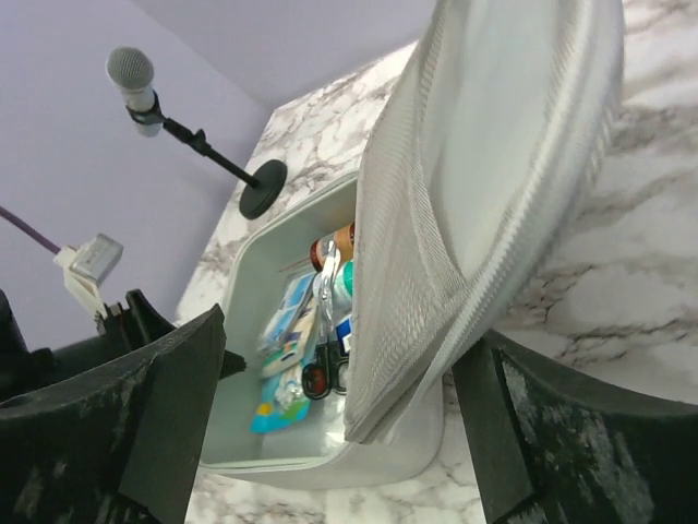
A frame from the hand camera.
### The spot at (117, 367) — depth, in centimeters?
approx. 9.7 cm

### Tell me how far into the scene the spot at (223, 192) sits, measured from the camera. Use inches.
approx. 34.6 in

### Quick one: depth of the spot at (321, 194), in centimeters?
approx. 42.8 cm

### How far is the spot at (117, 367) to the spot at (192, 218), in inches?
approx. 31.3 in

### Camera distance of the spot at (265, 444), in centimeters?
approx. 42.2 cm

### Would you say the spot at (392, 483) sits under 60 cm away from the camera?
yes

